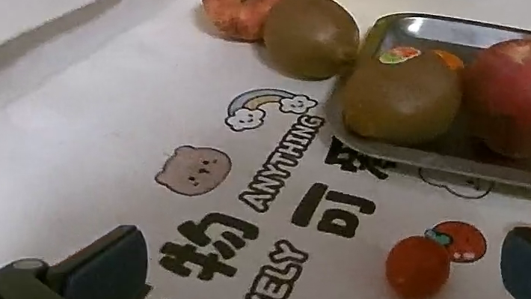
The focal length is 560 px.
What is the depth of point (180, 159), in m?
0.27
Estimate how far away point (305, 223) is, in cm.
23.6
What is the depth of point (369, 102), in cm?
27.3
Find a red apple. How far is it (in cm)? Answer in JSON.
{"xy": [526, 98], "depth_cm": 26.4}
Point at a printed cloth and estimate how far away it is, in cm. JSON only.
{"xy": [36, 177], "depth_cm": 23.9}
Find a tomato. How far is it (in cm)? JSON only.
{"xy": [419, 268], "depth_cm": 19.6}
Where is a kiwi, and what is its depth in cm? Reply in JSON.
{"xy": [402, 96], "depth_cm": 27.2}
